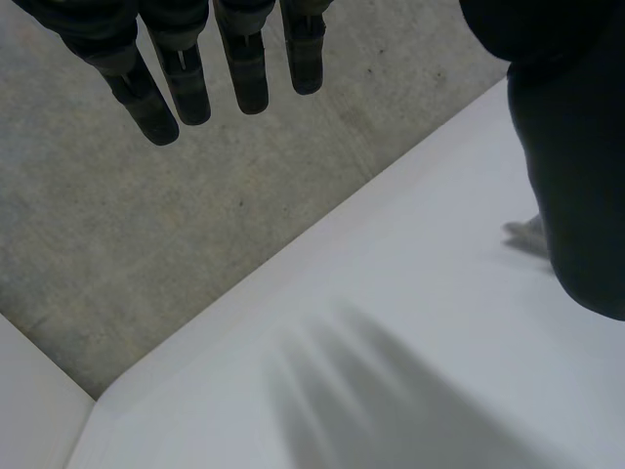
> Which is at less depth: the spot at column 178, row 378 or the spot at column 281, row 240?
The spot at column 178, row 378
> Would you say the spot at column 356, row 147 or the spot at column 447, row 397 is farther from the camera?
The spot at column 356, row 147
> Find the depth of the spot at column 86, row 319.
About 56.5 centimetres
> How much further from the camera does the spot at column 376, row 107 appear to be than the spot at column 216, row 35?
About 8.9 centimetres
